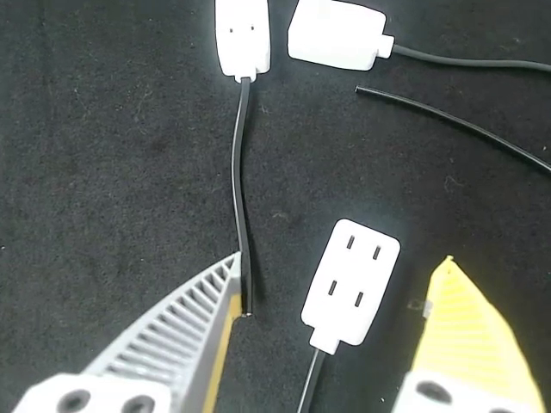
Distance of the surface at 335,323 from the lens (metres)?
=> Maybe 0.160 metres.
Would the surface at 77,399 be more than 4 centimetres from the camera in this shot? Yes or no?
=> yes
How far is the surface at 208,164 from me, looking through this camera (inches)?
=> The camera is 8.1 inches from the surface at 208,164.
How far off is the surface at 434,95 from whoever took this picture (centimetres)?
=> Estimated at 21.0 centimetres.
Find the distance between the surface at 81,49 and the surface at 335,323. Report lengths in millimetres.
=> Just about 213 millimetres.
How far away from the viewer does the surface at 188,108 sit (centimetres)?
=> The camera is 21.8 centimetres from the surface at 188,108.
